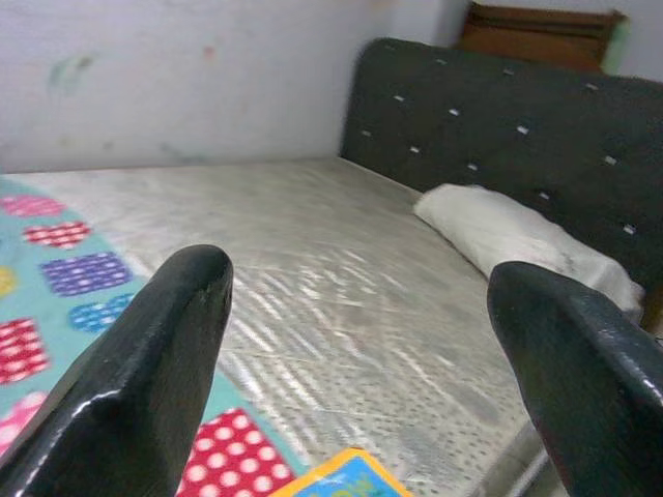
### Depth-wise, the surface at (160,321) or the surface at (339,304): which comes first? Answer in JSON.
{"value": "surface at (160,321)"}

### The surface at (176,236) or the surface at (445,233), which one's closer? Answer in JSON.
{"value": "surface at (176,236)"}

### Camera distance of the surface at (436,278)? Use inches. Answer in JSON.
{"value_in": 41.2}

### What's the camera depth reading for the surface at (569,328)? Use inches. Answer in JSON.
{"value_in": 2.9}

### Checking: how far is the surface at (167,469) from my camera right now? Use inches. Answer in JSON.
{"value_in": 2.7}

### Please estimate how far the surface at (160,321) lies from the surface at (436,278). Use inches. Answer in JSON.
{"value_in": 40.1}

